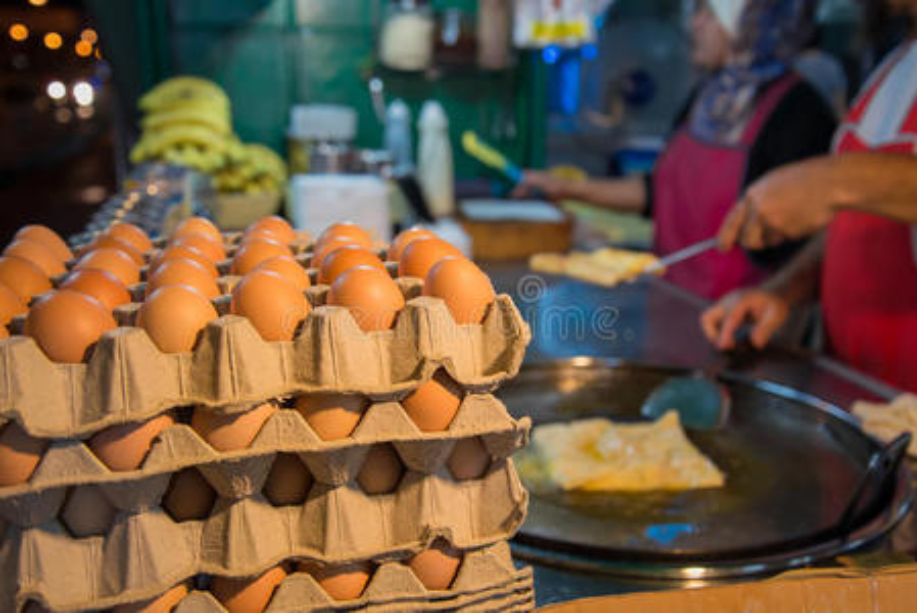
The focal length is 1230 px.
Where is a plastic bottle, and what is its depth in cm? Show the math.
Location: (436, 160)
Endpoints: (429, 101), (440, 215)
Apparent span = sqrt((440 - 429)^2 + (215 - 101)^2) = 115 px
Actual span ≈ 21.2 cm
Depth = focal length * actual span / apparent span = 1230 * 21.2 / 115 = 226.7 cm
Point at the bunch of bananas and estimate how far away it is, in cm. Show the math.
Location: (203, 137)
Endpoints: (143, 97), (282, 186)
Apparent span = sqrt((282 - 143)^2 + (186 - 97)^2) = 165 px
Actual span ≈ 28.8 cm
Depth = focal length * actual span / apparent span = 1230 * 28.8 / 165 = 214.7 cm
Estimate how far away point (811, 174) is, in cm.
131.2
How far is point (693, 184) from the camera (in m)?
2.033
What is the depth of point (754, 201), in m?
1.349
